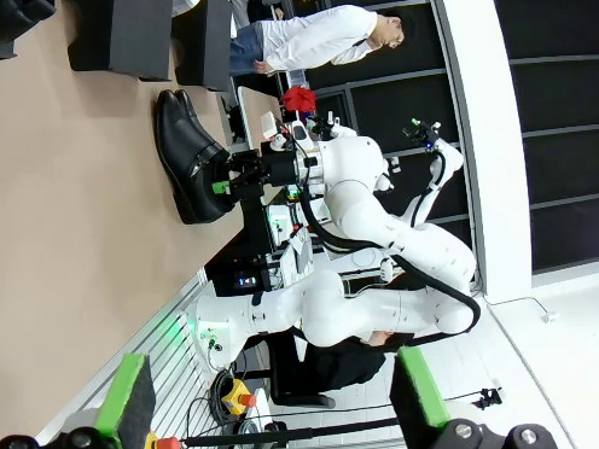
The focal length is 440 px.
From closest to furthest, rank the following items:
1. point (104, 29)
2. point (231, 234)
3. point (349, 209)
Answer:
1. point (104, 29)
2. point (349, 209)
3. point (231, 234)

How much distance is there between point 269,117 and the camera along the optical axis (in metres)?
2.387

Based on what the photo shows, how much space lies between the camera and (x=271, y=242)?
209.2 cm

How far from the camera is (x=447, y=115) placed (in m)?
4.018

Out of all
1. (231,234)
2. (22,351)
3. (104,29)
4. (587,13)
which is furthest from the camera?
(587,13)

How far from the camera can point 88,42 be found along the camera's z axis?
0.521m

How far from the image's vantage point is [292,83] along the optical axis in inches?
161.52

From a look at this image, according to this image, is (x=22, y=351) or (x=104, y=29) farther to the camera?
(x=104, y=29)

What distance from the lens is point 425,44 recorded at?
3.865 m

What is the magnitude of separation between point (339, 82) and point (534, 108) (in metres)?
1.896

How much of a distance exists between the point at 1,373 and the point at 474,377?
3.311m

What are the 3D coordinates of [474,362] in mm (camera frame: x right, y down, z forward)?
(1413, 1095, 3218)

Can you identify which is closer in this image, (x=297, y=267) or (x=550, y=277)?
(x=297, y=267)

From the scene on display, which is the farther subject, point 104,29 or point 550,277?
point 550,277

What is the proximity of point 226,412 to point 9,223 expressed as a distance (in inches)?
37.27

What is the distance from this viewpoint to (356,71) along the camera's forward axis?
4075 mm

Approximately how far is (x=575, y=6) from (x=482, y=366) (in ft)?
11.195

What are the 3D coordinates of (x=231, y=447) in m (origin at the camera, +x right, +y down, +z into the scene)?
(-0.185, 0.620, 1.102)

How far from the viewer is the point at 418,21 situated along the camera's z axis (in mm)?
3809

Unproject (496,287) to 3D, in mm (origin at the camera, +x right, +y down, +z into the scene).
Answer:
(1968, 613, 4033)

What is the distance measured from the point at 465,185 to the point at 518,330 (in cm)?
148.0

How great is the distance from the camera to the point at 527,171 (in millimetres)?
3774

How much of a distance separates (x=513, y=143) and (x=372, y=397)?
2.607 meters
